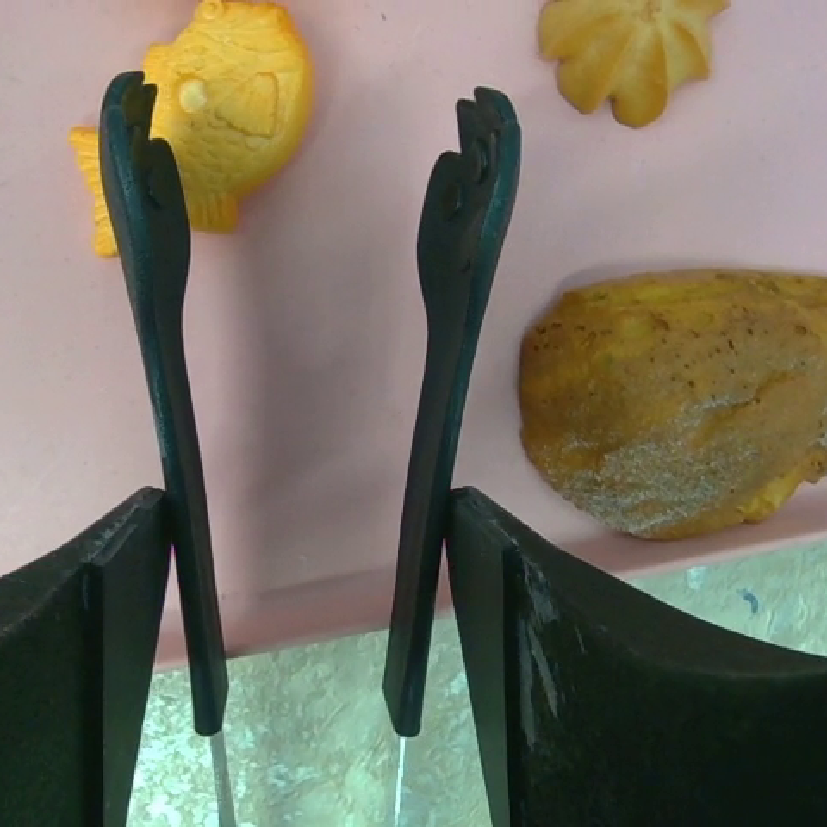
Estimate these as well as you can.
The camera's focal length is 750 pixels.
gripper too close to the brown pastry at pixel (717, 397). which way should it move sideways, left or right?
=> Left.
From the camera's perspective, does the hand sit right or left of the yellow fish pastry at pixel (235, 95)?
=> Right.
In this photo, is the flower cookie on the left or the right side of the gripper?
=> Right.
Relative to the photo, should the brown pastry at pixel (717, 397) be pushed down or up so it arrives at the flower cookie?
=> Up.
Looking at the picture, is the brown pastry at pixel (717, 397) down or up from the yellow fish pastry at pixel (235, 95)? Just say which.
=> Down.
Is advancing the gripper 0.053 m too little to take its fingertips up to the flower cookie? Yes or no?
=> Yes.
